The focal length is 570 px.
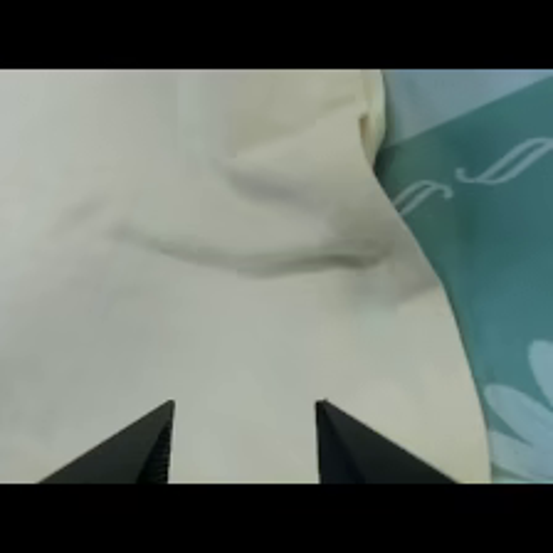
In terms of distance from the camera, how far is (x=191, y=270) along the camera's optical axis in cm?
27.8

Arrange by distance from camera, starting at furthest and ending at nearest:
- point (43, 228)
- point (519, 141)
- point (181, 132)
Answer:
point (43, 228), point (181, 132), point (519, 141)

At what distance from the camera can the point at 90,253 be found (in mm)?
326

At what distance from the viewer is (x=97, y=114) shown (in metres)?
0.28

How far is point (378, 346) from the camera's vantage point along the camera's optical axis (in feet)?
0.74

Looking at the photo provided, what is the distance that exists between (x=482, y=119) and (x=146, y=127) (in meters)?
0.15

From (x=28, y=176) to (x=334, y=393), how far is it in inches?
8.82

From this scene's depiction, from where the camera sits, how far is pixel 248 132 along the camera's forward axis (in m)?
0.23

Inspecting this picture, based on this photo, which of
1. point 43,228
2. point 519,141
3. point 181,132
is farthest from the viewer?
point 43,228

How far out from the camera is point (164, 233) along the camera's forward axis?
0.922 feet

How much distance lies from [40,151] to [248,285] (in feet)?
0.51

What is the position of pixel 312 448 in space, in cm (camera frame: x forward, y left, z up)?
(26.7, -3.4, -6.6)

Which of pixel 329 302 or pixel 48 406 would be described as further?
pixel 48 406

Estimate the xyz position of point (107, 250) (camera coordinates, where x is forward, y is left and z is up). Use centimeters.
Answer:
(31.5, 7.4, 3.2)

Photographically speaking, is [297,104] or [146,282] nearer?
[297,104]

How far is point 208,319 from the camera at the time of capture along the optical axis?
0.28m

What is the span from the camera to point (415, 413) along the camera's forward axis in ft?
0.74

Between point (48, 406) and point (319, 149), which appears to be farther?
point (48, 406)

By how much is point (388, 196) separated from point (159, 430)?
114 mm

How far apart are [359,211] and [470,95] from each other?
0.05 meters

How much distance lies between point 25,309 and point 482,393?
0.985 ft

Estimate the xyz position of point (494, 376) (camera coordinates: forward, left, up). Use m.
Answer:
(0.200, -0.090, -0.024)

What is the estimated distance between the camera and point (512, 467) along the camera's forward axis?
207 mm
